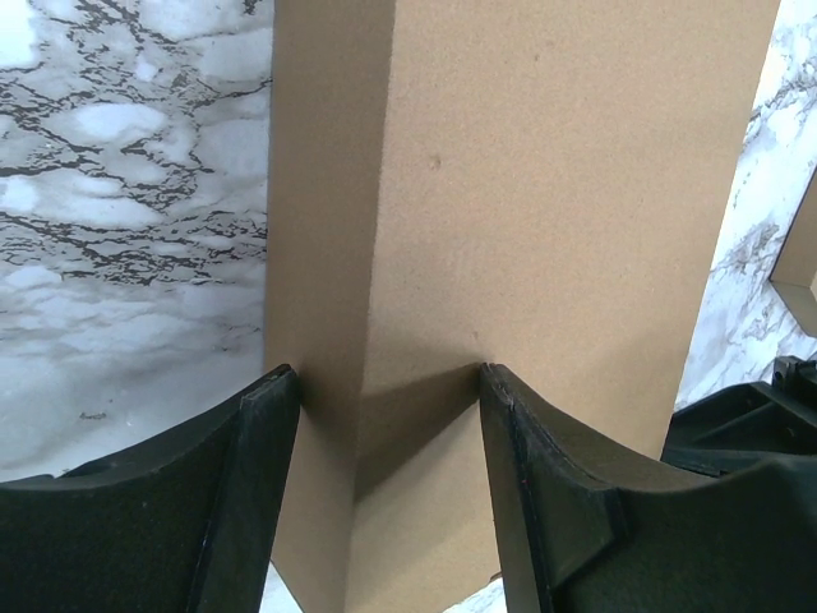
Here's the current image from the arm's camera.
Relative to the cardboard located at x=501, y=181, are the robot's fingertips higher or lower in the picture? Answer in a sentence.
In the picture, the robot's fingertips appear lower than the cardboard located at x=501, y=181.
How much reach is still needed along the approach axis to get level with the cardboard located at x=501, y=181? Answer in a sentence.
In the pointing direction, the distance still to close between the jaws and the cardboard located at x=501, y=181 is 24 mm.
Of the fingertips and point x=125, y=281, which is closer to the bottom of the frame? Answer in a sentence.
The fingertips are nearer the bottom of the frame than point x=125, y=281.
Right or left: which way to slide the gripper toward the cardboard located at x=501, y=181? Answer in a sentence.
The side of the gripper that the cardboard located at x=501, y=181 is on is the right.
